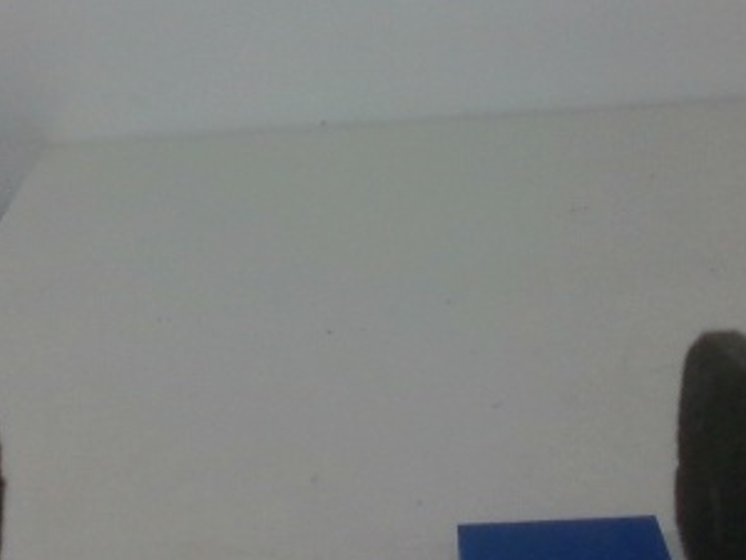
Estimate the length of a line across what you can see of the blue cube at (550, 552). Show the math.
Actual size ≈ 4.9 cm
Opposite edges: (458, 552), (667, 552)
Size in the image = 667 - 458 = 209 px
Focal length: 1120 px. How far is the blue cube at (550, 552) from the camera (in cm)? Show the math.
Distance from the camera = focal length * actual size / size in the image = 1120 * 4.9 / 209 = 26.3 cm
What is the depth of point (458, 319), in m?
0.459
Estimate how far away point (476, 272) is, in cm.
49.0
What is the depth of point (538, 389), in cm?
41.1
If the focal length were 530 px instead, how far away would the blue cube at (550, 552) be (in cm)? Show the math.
Distance from the camera = focal length * actual size / size in the image = 530 * 4.9 / 209 = 12.4 cm
